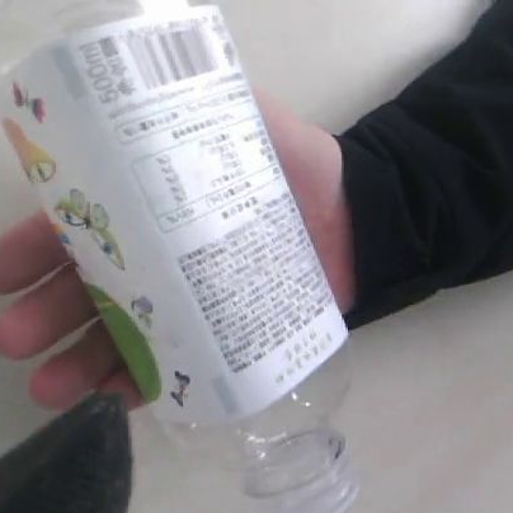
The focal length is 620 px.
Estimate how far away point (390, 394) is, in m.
0.333
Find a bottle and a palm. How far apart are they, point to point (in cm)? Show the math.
Bottle: pixel (180, 216), depth: about 15.0 cm
Palm: pixel (307, 191), depth: about 21.8 cm
Difference across the image: about 3.2 cm
Depth difference = 21.8 - 15.0 = 6.8 cm
Straight-line distance = sqrt(difference across the image^2 + depth difference^2) = sqrt(3.2^2 + 6.8^2) = 7.5 cm
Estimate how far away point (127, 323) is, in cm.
16.2
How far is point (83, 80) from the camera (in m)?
0.139
